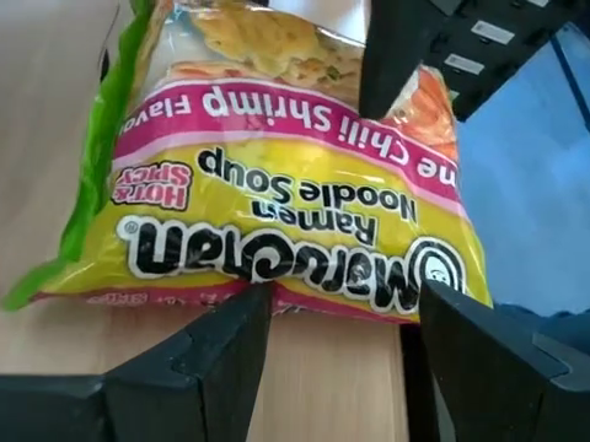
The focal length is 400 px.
> For this photo, is the surface at [505, 323] or the surface at [567, 166] closer to the camera?
The surface at [505, 323].
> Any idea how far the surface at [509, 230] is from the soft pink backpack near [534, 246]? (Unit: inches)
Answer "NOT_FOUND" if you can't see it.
NOT_FOUND
> How far apart, point to point, are the surface at [519, 107] and the lime chili shrimp Maruchan packet near [279, 209]? (Unit: inches)
Answer "NOT_FOUND" if you can't see it.
Around 81.9in.
